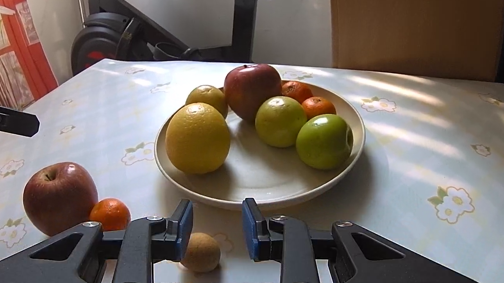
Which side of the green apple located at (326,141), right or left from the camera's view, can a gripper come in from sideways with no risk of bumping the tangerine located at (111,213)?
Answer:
Right
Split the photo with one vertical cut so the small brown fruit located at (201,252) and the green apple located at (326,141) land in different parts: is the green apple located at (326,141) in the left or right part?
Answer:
Right
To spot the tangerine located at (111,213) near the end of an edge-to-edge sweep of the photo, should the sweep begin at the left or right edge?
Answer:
Right
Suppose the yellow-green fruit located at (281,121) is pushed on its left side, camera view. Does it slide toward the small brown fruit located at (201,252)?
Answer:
No
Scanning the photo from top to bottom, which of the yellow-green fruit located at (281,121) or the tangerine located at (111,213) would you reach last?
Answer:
The tangerine
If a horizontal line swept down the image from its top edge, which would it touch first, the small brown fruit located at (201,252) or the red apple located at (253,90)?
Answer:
The red apple
